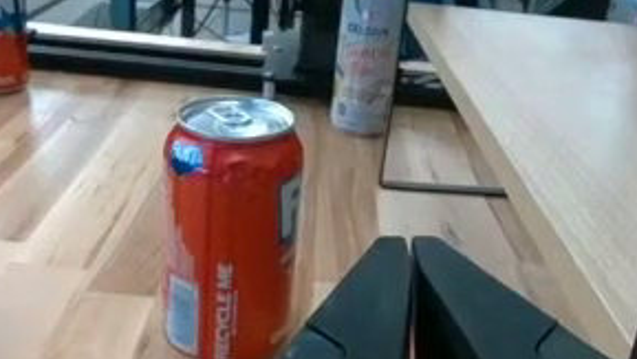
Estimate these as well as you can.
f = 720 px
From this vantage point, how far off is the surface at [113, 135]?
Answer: approx. 61.4 centimetres
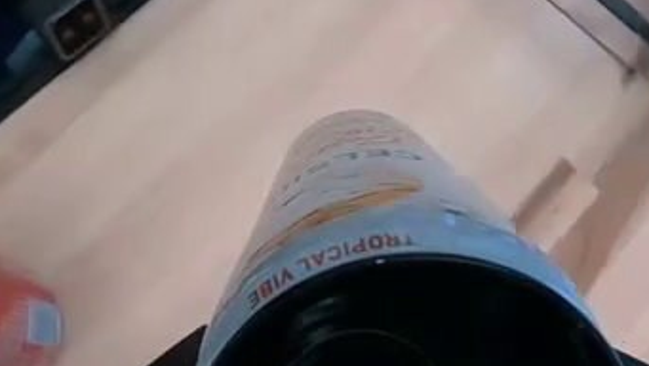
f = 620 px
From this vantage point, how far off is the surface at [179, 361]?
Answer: approx. 8.6 centimetres
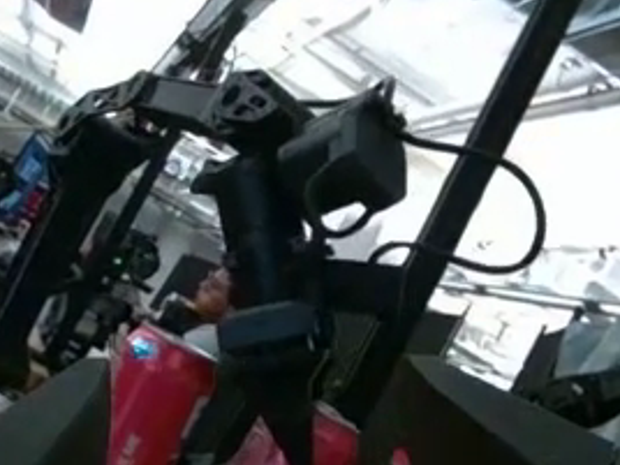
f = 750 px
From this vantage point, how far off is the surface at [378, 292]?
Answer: approx. 50.4 centimetres
